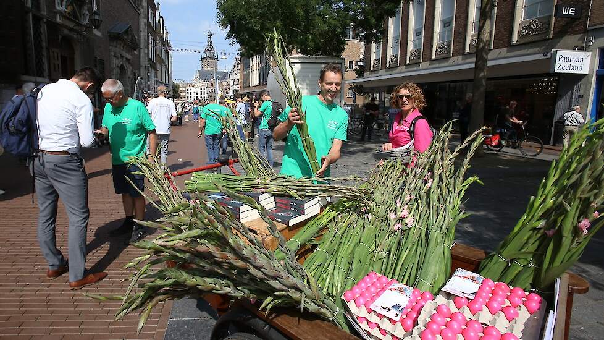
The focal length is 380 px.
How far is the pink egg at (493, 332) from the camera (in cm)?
143.3
